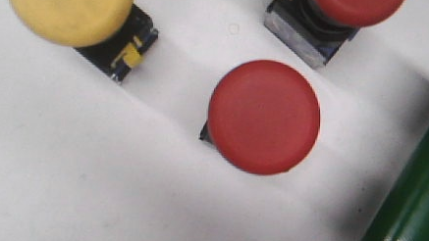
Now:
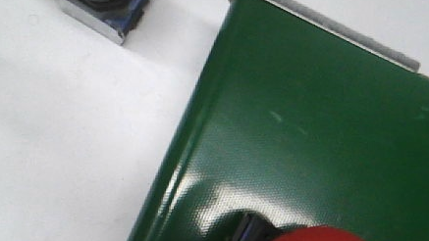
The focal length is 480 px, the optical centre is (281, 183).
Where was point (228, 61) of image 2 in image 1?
out of view
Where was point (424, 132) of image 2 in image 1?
out of view
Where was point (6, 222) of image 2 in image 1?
[178, 229]
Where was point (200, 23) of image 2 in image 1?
[392, 55]
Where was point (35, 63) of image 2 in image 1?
hidden
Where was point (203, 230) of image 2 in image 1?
out of view
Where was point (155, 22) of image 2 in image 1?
[349, 48]
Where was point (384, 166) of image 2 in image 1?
out of view
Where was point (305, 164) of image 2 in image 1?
out of view
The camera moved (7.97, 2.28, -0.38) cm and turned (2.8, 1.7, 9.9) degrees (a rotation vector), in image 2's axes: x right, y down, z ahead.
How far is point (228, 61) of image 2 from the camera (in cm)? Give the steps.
In image 1: out of view, so can't triangulate
Estimated depth ≈ 18.4 cm
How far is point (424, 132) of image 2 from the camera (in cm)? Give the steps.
In image 1: out of view, so can't triangulate
Estimated depth ≈ 19.7 cm
